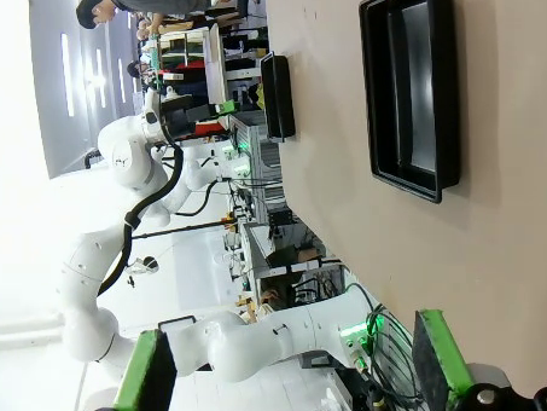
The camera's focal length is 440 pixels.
Operator: Measure how far the spot at pixel 368,226 and the spot at pixel 521,149 are from each other. [feet] Leave out the unit.
Robot: 1.1
Operator: The spot at pixel 393,51 or the spot at pixel 122,98, which one's closer?
Robot: spot at pixel 393,51
Operator: depth from camera for the spot at pixel 65,74
[feet] Leave out the unit.
Robot: 15.3
Operator: how much behind the spot at pixel 521,149 is the spot at pixel 75,209
[feet] Leave out the unit.
Robot: 12.3
Operator: camera to the spot at pixel 27,400 longer than camera to the spot at pixel 368,226? Reply YES or NO.
Robot: YES
Operator: how far the spot at pixel 65,74 from the spot at pixel 75,209
[feet] Leave out the unit.
Robot: 5.9
